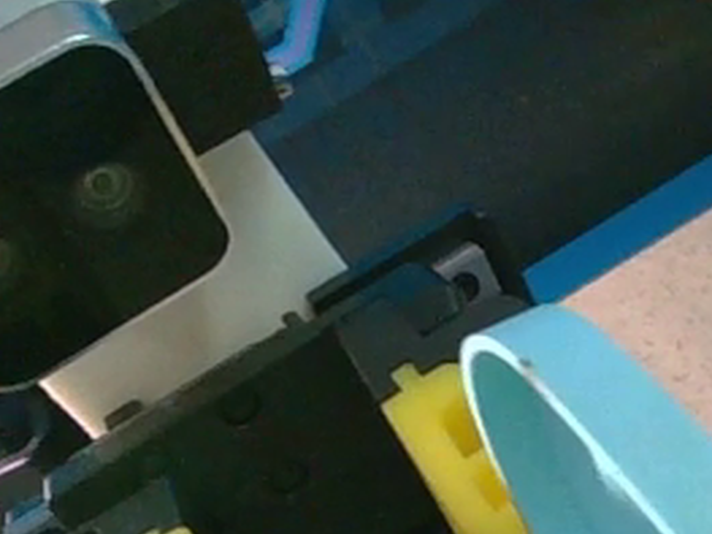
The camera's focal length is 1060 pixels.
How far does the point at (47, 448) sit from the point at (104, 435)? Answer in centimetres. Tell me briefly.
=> It comes to 10.9 centimetres.
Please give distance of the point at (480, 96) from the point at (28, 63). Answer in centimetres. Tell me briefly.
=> It comes to 60.2 centimetres.
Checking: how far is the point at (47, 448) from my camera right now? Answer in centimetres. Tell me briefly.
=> 27.1 centimetres or so.
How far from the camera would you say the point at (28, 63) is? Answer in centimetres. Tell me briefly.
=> About 12.8 centimetres from the camera.
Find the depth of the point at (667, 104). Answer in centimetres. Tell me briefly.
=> Roughly 73.8 centimetres from the viewpoint.
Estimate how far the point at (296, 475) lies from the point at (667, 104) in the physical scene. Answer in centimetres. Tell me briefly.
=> Roughly 63.7 centimetres in a straight line.
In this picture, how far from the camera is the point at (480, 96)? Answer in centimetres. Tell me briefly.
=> 71.2 centimetres or so.
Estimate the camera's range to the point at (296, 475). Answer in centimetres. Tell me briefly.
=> Somewhere near 15.9 centimetres.
